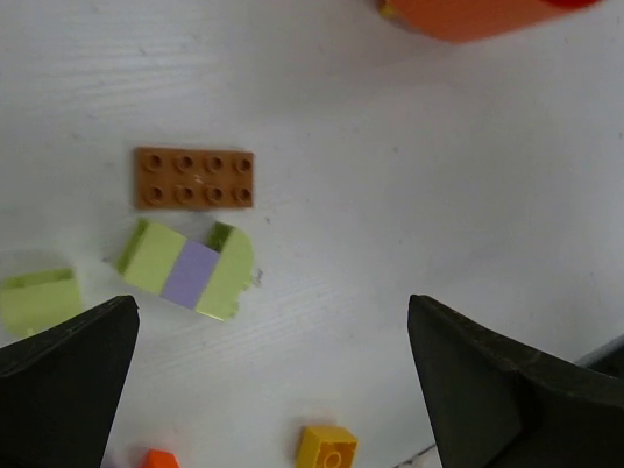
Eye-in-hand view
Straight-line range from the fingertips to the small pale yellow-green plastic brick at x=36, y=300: 113 millimeters.
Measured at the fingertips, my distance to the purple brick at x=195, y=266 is 86 millimeters.
